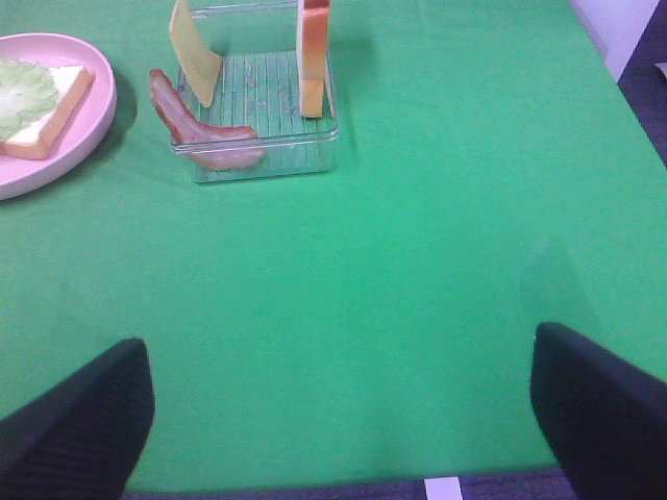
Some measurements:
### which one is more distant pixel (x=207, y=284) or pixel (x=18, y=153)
pixel (x=18, y=153)

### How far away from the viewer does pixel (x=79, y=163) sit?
457 millimetres

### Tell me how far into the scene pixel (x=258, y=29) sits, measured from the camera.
533 millimetres

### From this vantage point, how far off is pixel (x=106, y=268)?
394 millimetres

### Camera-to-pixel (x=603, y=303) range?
363 millimetres

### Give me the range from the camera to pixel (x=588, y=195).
419 millimetres

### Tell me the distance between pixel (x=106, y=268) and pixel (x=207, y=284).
80 millimetres

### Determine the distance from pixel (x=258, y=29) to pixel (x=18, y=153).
252 millimetres

